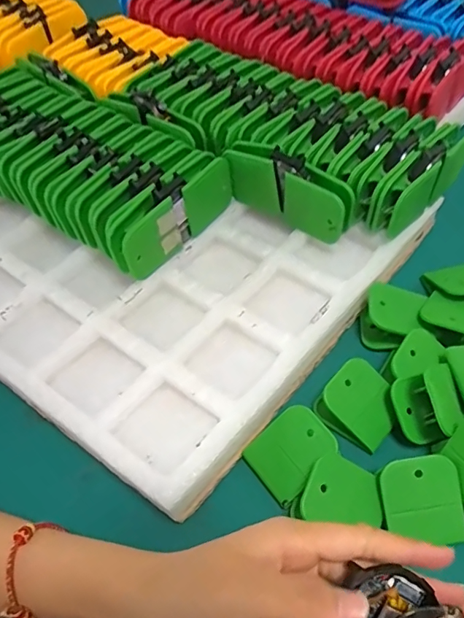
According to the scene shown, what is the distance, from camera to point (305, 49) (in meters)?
0.513

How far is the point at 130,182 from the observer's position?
1.289ft

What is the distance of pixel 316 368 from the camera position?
35.3 cm

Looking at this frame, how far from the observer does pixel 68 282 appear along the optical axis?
0.407 m

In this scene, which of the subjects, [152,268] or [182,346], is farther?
[152,268]

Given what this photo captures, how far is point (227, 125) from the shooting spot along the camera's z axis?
1.445ft

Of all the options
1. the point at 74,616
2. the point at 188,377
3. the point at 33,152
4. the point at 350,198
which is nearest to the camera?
the point at 74,616

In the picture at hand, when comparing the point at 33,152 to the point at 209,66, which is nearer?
the point at 33,152

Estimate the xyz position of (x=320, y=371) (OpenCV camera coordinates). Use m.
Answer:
(0.068, 0.049, 0.353)

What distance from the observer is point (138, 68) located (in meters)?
0.514

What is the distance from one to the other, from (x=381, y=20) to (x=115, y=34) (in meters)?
0.276

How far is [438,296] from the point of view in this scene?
0.371 meters

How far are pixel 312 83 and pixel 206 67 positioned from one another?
0.341ft

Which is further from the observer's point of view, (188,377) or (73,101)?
(73,101)

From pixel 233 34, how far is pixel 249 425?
0.439m

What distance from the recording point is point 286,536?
0.656 feet

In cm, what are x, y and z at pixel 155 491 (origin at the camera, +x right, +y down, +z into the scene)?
(-4.6, 11.0, 27.0)

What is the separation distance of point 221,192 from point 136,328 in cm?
14.2

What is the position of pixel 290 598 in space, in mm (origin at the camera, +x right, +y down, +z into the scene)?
(24, 119, 175)

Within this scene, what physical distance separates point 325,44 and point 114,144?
243mm

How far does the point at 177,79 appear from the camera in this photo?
0.491 metres

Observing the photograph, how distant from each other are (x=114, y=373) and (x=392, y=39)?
42.7 centimetres

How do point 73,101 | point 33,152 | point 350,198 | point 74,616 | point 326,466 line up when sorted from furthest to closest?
point 73,101 → point 33,152 → point 350,198 → point 326,466 → point 74,616
